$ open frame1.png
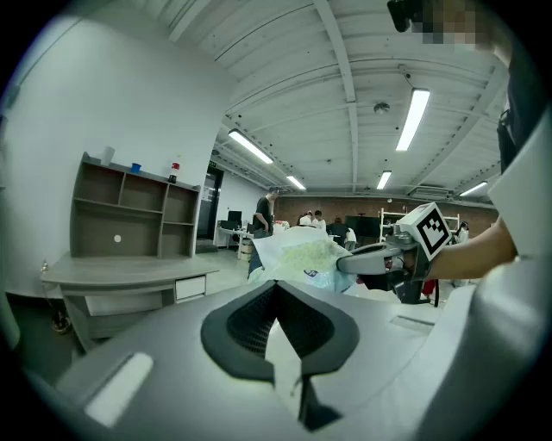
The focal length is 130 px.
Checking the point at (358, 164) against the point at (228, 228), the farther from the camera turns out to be the point at (228, 228).
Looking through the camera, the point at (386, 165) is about 2.64 m away.
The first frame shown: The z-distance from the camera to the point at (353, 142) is 2.02 m.
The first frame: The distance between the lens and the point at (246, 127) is 2.29 m.
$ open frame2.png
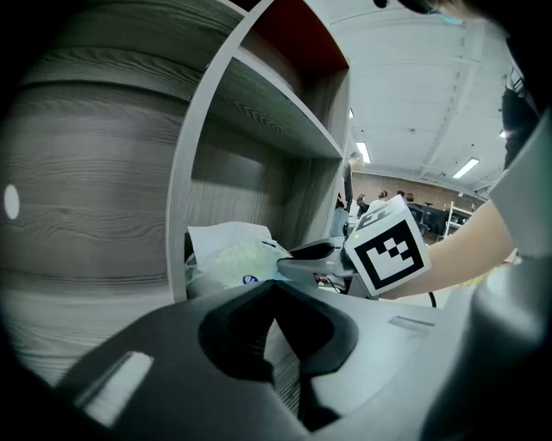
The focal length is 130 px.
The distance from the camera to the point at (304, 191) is 0.30 m.
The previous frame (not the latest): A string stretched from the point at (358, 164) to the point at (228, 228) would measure 4.09 m.
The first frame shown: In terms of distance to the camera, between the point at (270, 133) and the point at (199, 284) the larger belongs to the point at (270, 133).
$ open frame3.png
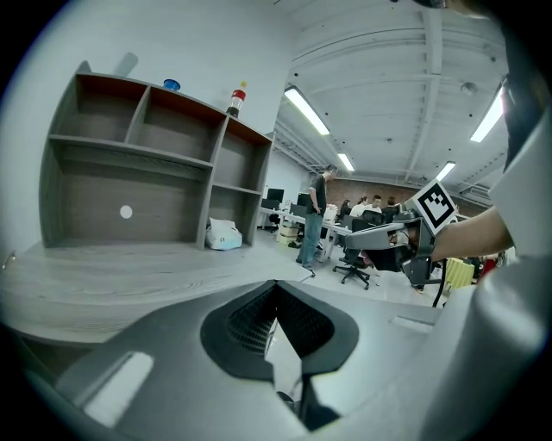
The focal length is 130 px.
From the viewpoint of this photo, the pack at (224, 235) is 0.54 m away.
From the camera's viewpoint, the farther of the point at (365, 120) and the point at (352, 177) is the point at (352, 177).
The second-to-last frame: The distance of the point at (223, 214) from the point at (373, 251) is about 0.23 m.
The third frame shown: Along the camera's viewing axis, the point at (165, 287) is 0.24 m out.
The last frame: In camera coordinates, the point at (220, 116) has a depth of 0.42 m.
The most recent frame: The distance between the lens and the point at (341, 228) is 2.15 m.
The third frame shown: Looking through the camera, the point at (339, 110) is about 1.88 m away.
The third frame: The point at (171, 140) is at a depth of 0.40 m.
